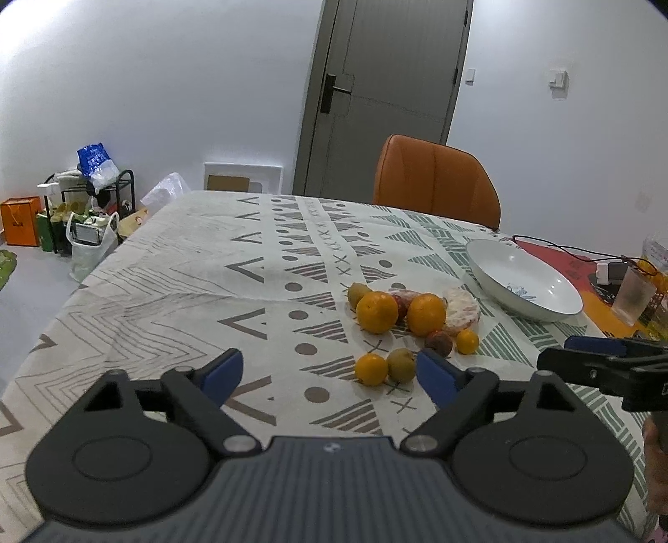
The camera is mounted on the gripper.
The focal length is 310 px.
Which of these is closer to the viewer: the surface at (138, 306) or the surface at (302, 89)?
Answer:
the surface at (138, 306)
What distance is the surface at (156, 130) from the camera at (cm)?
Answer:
approx. 145.3 cm
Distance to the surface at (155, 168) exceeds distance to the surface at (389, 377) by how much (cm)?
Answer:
approx. 132.7 cm
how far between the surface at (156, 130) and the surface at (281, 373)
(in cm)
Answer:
approx. 183.1 cm
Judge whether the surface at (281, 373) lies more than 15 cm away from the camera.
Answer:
yes
